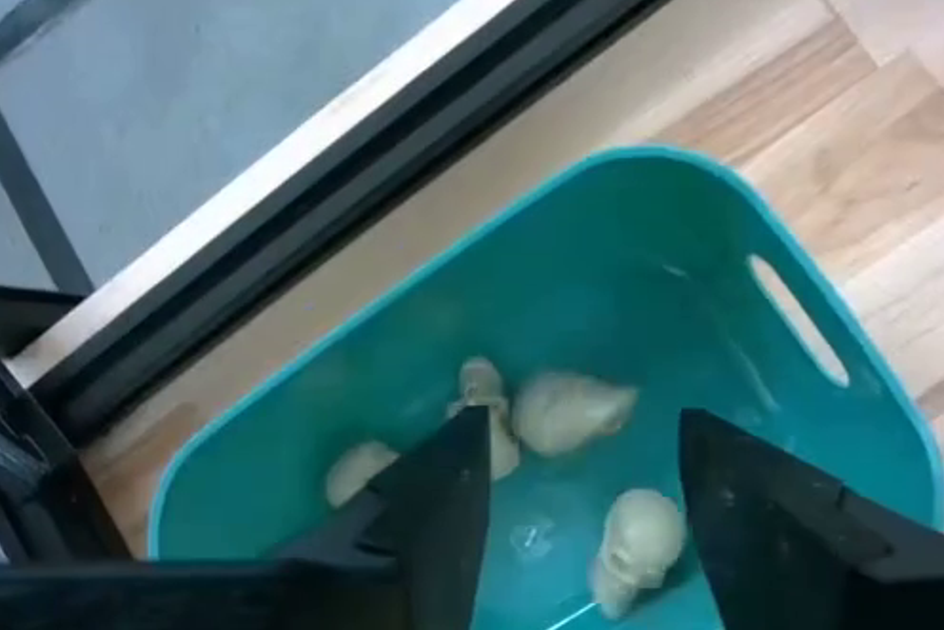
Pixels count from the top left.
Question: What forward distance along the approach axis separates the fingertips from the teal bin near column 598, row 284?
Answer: 7.2 centimetres

